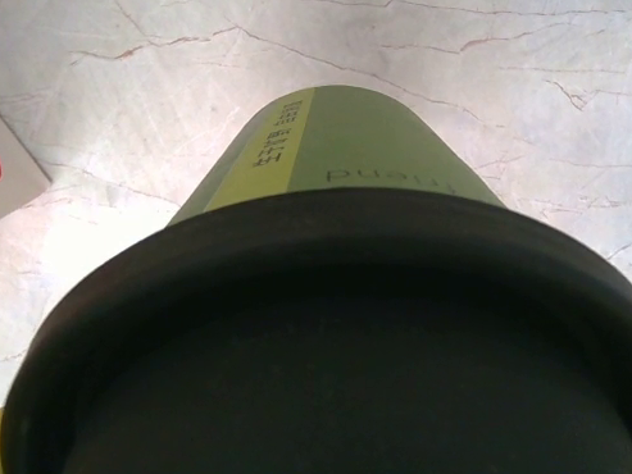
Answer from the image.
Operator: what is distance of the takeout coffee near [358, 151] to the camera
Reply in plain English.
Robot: The camera sees the takeout coffee near [358, 151] at a depth of 7.5 cm.
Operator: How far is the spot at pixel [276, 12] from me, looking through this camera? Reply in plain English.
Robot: Measured from the camera, the spot at pixel [276, 12] is 19.6 cm away.
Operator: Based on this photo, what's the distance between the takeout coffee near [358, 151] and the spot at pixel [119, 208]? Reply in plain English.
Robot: A straight line from the takeout coffee near [358, 151] to the spot at pixel [119, 208] would be 18.5 cm long.
